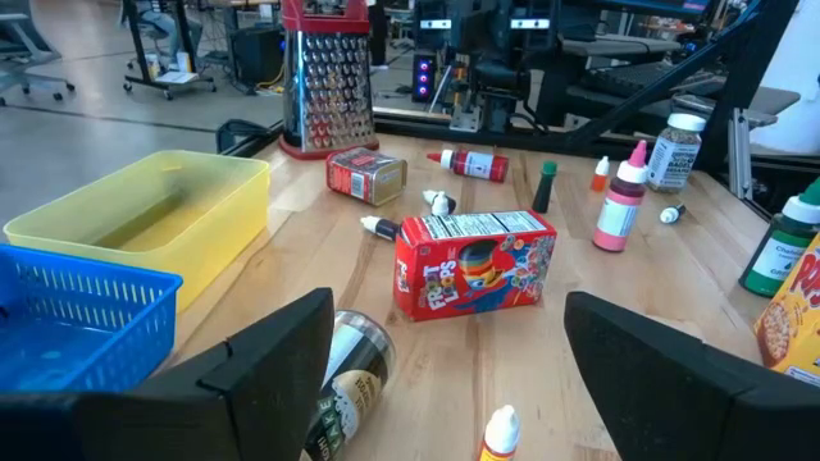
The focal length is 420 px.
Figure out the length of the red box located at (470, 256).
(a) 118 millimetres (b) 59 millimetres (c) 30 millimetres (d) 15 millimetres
a
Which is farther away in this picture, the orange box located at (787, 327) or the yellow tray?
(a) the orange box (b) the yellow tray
b
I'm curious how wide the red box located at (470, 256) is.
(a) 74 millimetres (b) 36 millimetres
a
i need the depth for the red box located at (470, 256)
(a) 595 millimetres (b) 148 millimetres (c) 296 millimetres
c
